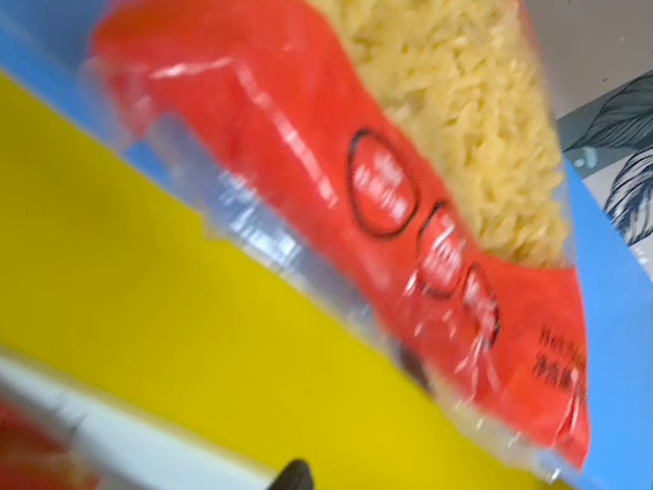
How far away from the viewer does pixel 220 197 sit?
100 mm

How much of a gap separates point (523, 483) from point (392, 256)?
0.388 metres

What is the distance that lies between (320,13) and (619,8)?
45.4 centimetres

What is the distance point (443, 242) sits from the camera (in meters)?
0.121

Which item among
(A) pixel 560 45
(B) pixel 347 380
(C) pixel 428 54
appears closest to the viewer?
(C) pixel 428 54

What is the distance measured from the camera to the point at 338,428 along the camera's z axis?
32.4 cm

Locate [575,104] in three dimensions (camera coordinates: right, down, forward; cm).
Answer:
(26.0, -13.8, 51.5)

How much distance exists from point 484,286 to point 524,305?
0.063ft

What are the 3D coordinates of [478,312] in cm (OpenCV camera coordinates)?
(3.9, 1.6, 13.5)

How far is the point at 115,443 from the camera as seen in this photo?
0.858ft

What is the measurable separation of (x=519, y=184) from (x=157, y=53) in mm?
117

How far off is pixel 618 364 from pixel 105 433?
25.6 centimetres

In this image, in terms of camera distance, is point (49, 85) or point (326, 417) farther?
point (326, 417)

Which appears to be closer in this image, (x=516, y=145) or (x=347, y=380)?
(x=516, y=145)

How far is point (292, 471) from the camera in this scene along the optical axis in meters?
0.100

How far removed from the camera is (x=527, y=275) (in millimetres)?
160

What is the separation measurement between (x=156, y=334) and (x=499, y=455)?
169 mm

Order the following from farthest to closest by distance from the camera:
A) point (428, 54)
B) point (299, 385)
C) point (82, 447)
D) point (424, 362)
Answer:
point (299, 385) > point (82, 447) > point (428, 54) > point (424, 362)

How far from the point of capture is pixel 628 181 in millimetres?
558

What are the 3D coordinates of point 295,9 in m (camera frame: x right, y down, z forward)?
(-0.005, -0.041, 0.102)

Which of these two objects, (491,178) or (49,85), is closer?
(49,85)

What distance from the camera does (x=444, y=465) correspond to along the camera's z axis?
0.373 metres

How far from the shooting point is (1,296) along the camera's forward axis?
24.0 cm
